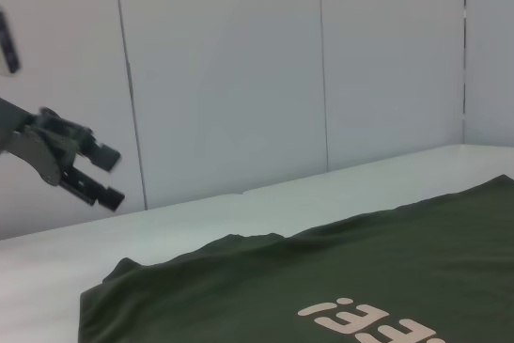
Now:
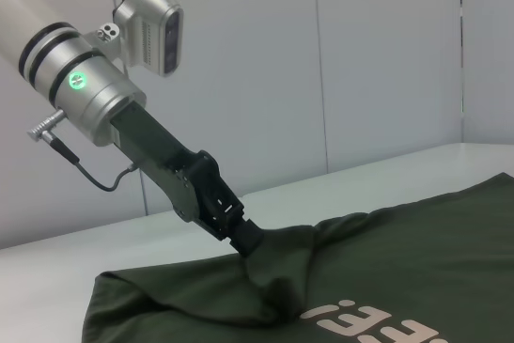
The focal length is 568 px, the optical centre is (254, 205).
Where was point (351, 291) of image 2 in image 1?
[349, 289]
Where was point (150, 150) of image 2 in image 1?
moved
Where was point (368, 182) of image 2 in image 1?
[368, 182]
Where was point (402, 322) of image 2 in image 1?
[400, 321]
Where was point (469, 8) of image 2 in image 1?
[473, 10]
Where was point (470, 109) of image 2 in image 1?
[471, 111]
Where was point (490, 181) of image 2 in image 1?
[491, 183]
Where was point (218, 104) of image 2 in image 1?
[220, 100]
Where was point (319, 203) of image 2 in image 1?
[319, 201]
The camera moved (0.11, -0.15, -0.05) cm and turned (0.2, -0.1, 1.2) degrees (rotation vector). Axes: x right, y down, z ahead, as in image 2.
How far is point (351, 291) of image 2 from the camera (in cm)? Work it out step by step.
In image 1: (349, 289)
Lens distortion: small
With the camera's turn undone = (349, 289) rotated by (-0.2, 0.1, -1.2) degrees = (352, 289)
Disparity in y = 289 - 291 = -2 px, too small to triangulate
Depth ≈ 49.7 cm
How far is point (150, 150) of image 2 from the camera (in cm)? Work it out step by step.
In image 1: it moved, so can't triangulate
Depth ≈ 43.6 cm
